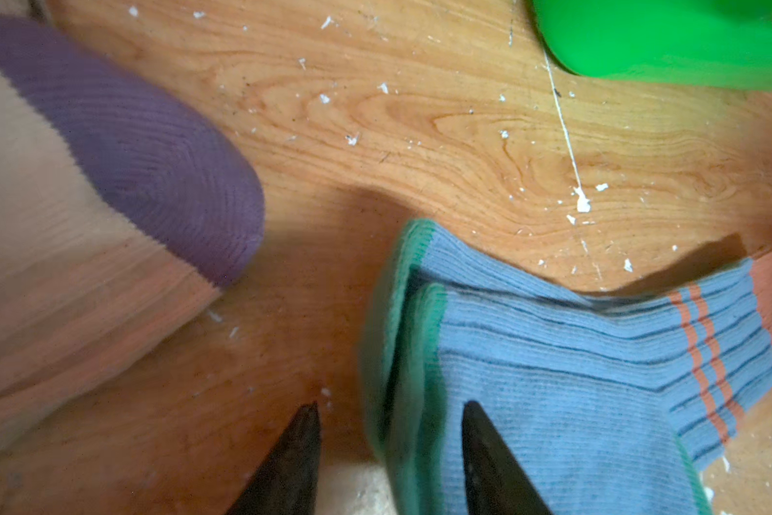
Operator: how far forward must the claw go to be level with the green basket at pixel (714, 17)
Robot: Around 3.5 in
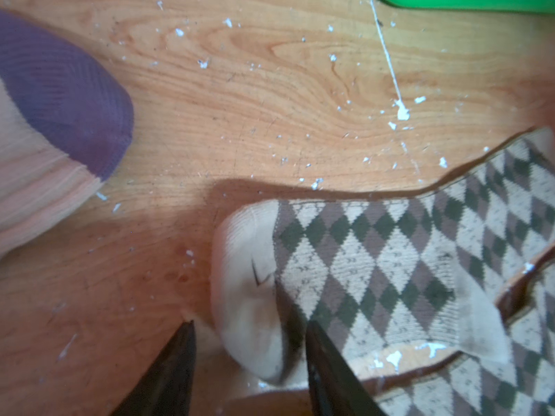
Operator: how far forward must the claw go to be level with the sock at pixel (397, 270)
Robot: Around 1.4 in
